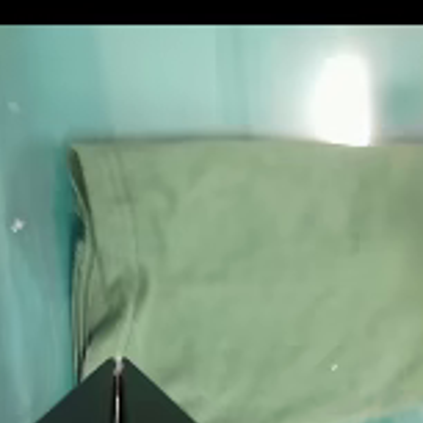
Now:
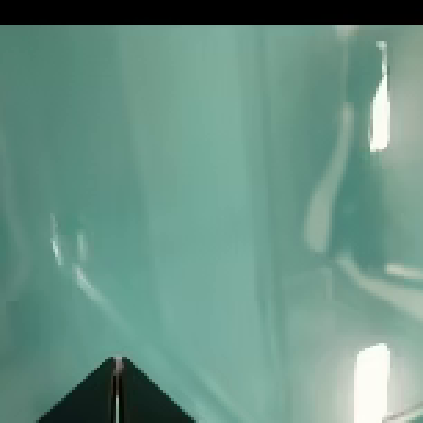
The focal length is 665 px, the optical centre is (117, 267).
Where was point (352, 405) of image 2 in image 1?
out of view
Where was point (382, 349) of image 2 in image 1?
out of view
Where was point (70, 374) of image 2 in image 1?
out of view
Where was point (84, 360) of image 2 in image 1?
out of view
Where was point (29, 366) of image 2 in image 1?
out of view
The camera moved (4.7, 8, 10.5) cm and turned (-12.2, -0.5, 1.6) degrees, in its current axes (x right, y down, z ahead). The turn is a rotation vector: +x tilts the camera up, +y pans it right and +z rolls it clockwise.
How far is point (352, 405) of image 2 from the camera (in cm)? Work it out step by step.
In image 1: out of view, so can't triangulate
Depth by eye: about 48.1 cm
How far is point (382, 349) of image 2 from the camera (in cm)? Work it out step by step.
In image 1: out of view, so can't triangulate
Depth by eye: about 47.1 cm
